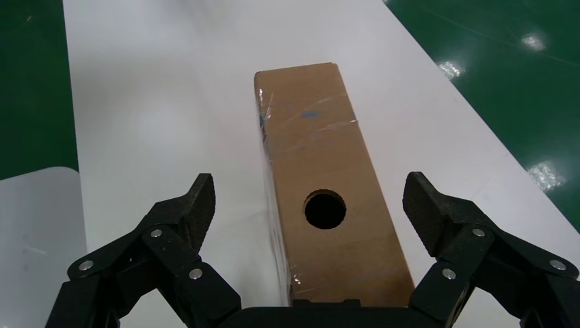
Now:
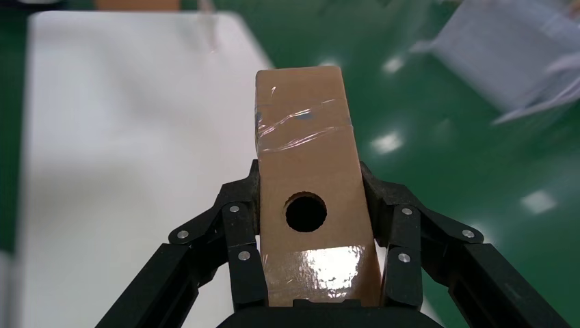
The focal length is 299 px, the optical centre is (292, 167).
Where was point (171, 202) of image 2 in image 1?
[235, 99]
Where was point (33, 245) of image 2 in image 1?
[95, 148]
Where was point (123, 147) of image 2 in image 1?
[176, 43]
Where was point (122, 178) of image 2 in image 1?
[179, 76]
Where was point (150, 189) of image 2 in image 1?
[211, 86]
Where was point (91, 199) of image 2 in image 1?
[148, 100]
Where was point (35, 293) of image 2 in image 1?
[104, 195]
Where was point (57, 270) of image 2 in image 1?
[122, 172]
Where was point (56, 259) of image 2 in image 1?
[119, 161]
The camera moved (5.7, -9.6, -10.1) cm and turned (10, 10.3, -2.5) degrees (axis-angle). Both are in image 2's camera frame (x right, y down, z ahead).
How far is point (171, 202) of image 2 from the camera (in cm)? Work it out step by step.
Same point in image 1: (235, 99)
Lens distortion: small
With the camera's turn undone = (235, 99) rotated by (-10, -10.3, 2.5) degrees = (181, 147)
Shift in y = 147 - 202 = -55 px
Pixels from centre = 147 - 167 = -20 px
Depth = (focal length * move down - pixels from centre * move ahead) / shift = (299 * (-9.6) - (-20) * (-10.1)) / (-55) = (-2870.4 - 202) / (-55) = -3072.4 / (-55) = 55.9 cm
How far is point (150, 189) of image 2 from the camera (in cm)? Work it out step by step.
Same point in image 1: (211, 86)
Lens distortion: small
With the camera's turn undone = (211, 86) rotated by (-10, -10.3, 2.5) degrees = (156, 132)
Shift in y = 132 - 189 = -57 px
Pixels from centre = 132 - 167 = -35 px
Depth = (focal length * move down - pixels from centre * move ahead) / shift = (299 * (-9.6) - (-35) * (-10.1)) / (-57) = (-2870.4 - 353.5) / (-57) = -3223.9 / (-57) = 56.6 cm
